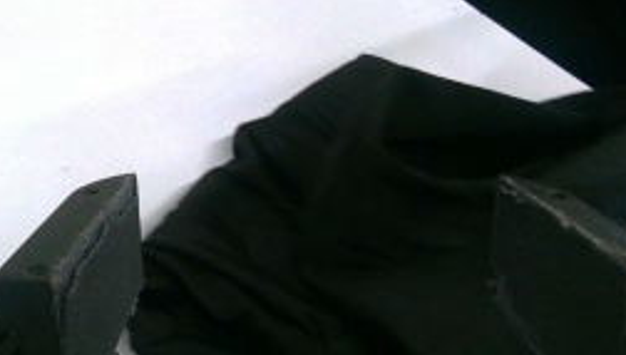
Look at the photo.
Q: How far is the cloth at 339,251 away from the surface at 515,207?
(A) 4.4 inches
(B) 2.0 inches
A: (A) 4.4 inches
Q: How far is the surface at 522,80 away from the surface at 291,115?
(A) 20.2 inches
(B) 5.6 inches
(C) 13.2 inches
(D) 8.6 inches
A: (D) 8.6 inches
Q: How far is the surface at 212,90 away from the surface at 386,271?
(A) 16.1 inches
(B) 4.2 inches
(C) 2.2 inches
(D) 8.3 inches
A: (B) 4.2 inches
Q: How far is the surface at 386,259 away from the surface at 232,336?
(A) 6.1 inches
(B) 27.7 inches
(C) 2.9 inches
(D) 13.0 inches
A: (C) 2.9 inches
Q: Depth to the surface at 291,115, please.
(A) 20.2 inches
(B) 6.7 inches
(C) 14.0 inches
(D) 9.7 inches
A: (D) 9.7 inches
